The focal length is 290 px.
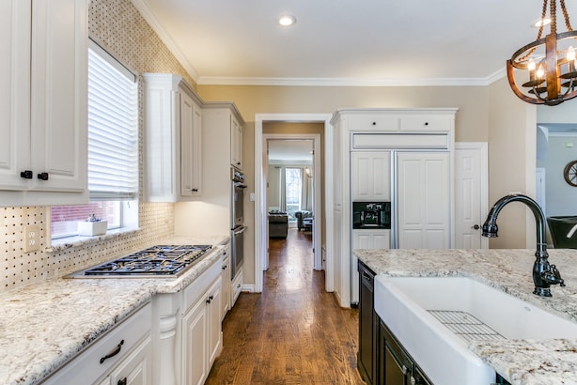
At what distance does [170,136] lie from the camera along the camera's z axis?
235 centimetres

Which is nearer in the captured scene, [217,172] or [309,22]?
[309,22]

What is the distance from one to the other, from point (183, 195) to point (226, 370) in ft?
4.69

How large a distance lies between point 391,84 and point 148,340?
3876mm

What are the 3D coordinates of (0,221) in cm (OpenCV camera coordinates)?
(-116, 12, 120)

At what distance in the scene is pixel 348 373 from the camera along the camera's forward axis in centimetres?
217

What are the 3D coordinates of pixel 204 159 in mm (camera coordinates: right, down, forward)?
(-890, -353, 3111)

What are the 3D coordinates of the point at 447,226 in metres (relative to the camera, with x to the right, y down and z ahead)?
(1.88, 0.41, 3.42)

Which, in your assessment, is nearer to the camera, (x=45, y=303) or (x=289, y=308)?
(x=45, y=303)

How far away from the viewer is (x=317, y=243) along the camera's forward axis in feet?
16.8

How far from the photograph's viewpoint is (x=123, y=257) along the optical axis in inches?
73.8

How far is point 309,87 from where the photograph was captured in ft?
12.8

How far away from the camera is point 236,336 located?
2723 millimetres

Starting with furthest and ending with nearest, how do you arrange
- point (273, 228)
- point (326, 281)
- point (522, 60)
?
point (273, 228)
point (326, 281)
point (522, 60)

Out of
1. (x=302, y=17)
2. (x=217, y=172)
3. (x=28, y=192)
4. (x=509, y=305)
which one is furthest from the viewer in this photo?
(x=217, y=172)

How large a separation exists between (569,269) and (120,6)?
320cm

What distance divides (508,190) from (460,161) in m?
0.64

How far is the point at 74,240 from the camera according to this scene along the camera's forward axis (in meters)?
1.61

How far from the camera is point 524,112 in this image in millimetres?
3315

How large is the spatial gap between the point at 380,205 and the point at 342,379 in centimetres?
189

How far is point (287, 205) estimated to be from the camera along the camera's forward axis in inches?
486

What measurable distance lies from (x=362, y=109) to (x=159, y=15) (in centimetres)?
221

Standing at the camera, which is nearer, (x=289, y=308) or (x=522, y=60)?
(x=522, y=60)
